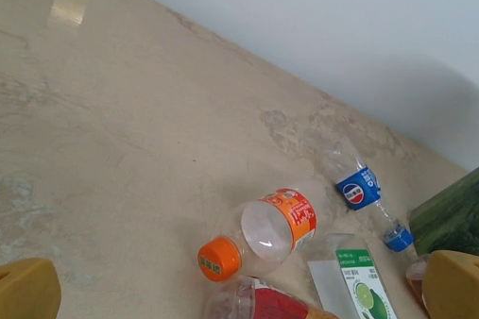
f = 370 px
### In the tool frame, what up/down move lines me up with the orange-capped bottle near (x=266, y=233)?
Down: 5.4in.

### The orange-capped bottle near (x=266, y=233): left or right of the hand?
Right.

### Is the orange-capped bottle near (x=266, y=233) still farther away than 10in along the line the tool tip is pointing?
Nope.

